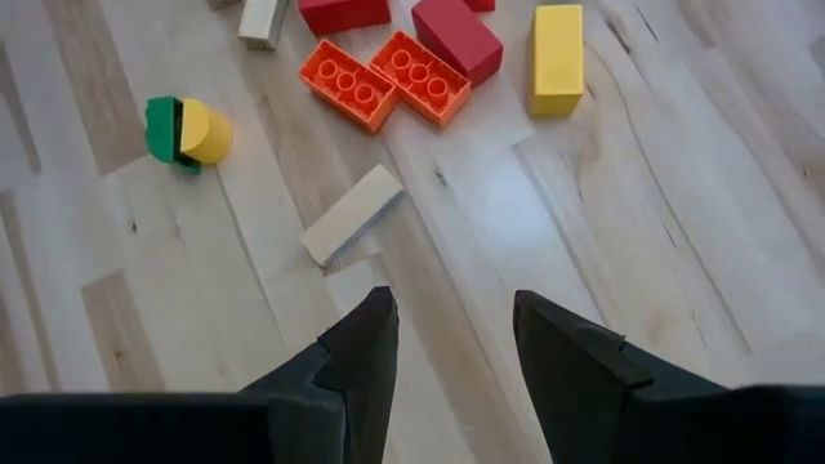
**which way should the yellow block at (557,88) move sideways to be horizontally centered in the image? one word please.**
Left

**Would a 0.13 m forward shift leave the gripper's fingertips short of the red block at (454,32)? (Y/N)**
Y

